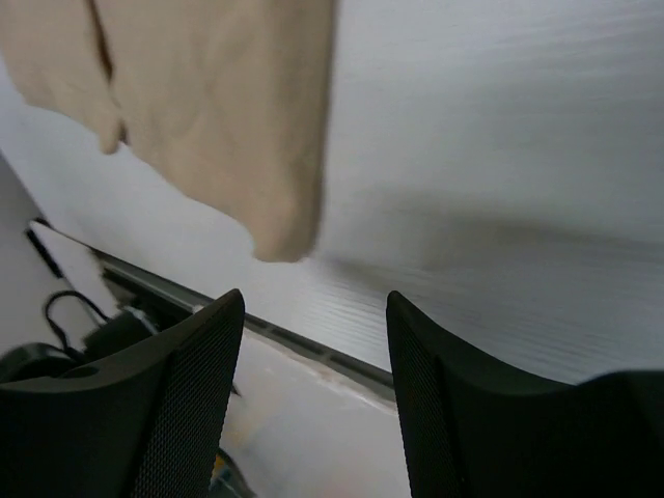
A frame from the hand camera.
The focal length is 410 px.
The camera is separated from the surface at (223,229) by 220 mm.
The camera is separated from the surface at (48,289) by 637 mm.
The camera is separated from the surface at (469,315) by 142 mm.
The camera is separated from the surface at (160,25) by 158 mm.
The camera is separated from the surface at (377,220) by 144 mm.
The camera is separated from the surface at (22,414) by 45 mm.
